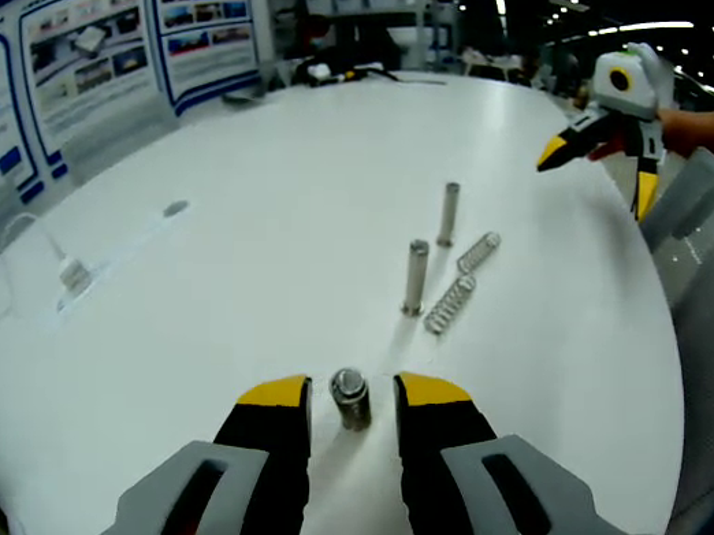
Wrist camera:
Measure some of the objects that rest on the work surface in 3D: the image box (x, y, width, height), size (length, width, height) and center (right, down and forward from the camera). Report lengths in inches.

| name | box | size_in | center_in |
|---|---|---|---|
| metal cylinder | [330, 368, 41, 63] | [0.5, 0.5, 2.2] | [-0.1, 2.6, 4.9] |
| metal cylinder | [402, 239, 27, 77] | [0.5, 0.3, 2.3] | [1.5, 0.4, 7.1] |

